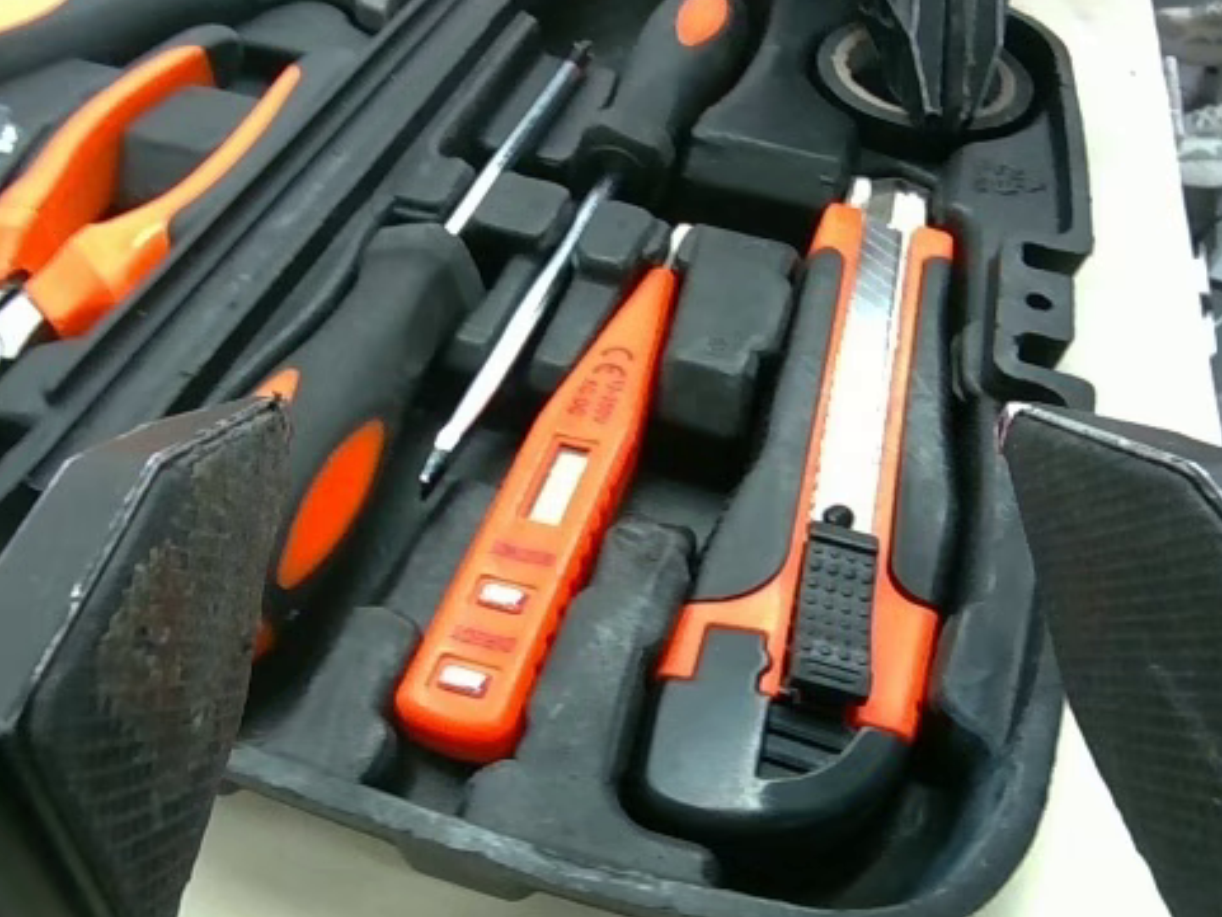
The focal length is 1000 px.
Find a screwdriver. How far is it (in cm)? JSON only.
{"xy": [463, 694], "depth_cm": 13.7}
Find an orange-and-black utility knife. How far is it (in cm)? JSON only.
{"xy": [804, 621], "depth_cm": 14.4}
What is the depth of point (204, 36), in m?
0.232
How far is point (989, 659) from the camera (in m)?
0.138
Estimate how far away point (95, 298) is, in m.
0.176
